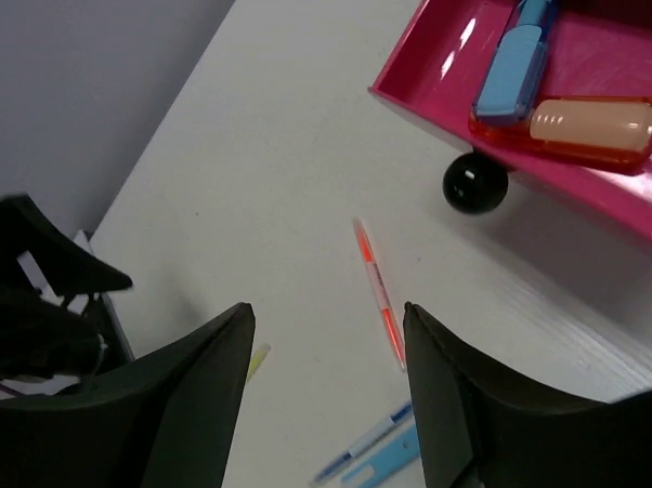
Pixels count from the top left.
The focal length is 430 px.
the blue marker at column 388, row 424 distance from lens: 13 in.
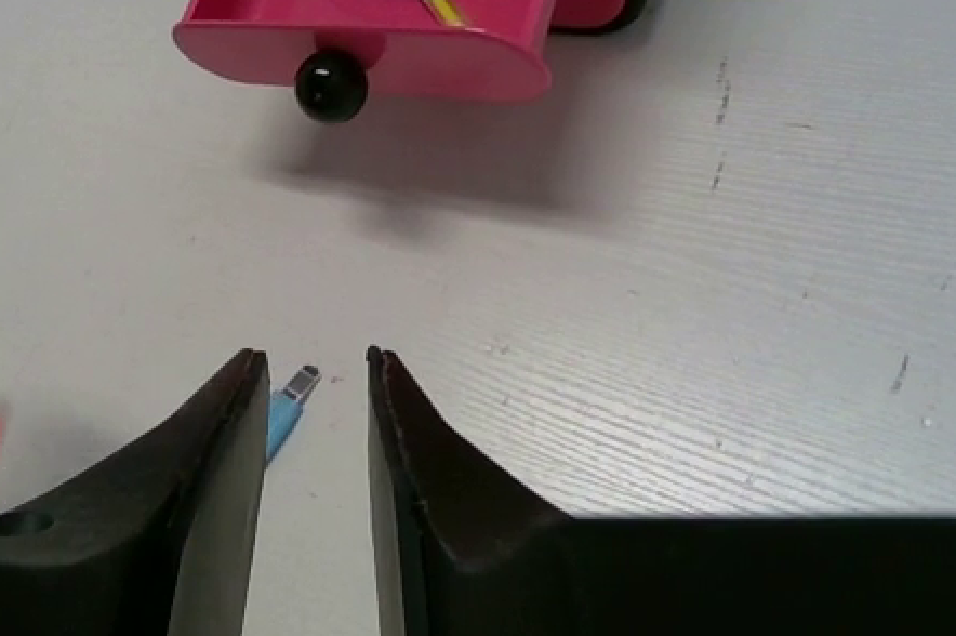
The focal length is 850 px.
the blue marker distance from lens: 15 in.
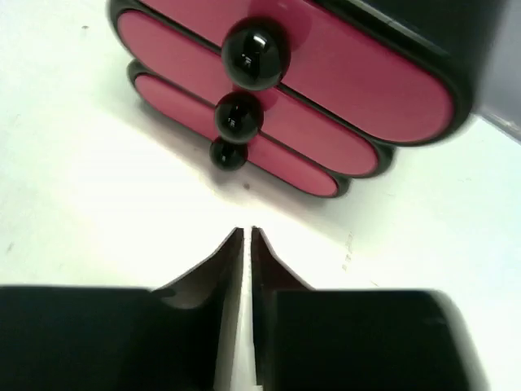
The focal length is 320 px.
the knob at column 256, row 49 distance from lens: 5 in.
